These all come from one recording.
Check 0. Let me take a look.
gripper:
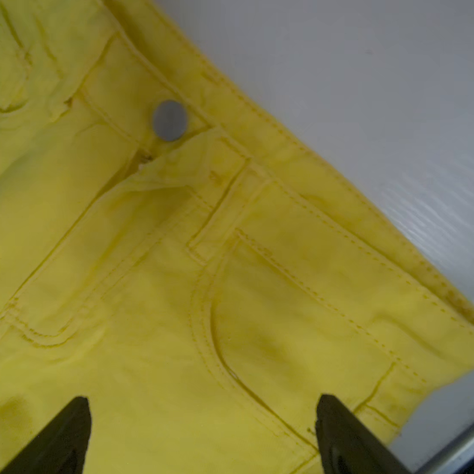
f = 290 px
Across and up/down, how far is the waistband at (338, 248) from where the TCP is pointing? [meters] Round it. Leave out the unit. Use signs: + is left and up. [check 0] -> -0.07, 0.02
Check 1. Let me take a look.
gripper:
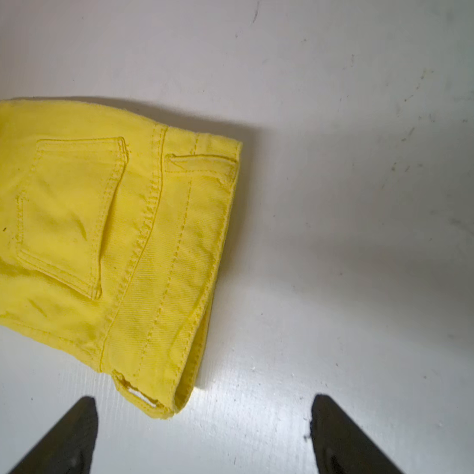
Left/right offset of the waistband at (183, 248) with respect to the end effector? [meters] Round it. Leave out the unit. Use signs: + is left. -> 0.01
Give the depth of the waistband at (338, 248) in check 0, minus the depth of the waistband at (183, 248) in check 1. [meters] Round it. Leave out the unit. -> -0.05
